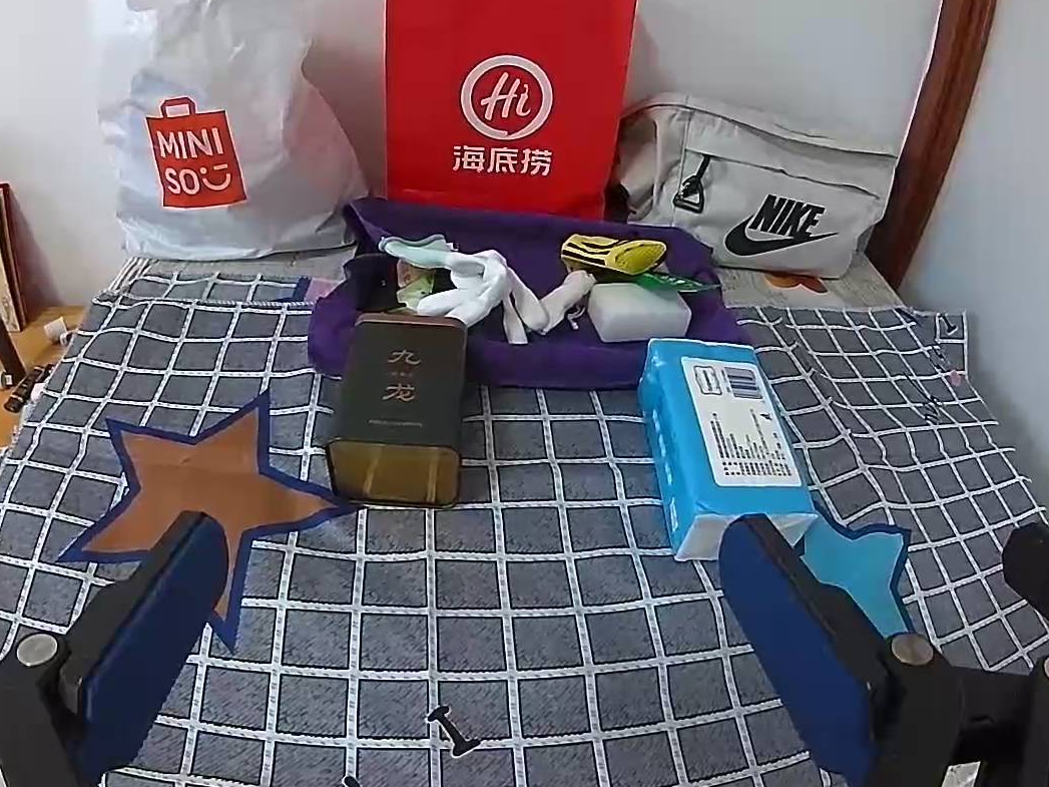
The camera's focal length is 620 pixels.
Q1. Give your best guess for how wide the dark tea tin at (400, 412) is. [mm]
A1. Somewhere near 77 millimetres.

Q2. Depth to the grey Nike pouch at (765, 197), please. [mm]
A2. Somewhere near 591 millimetres.

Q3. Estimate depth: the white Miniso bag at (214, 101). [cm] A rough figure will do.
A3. 44 centimetres, roughly.

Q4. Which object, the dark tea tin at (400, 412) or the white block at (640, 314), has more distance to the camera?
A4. The white block sits farther back.

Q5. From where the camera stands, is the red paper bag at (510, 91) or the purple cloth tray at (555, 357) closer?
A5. That's the purple cloth tray.

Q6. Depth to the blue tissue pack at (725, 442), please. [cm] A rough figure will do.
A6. That's 37 centimetres.

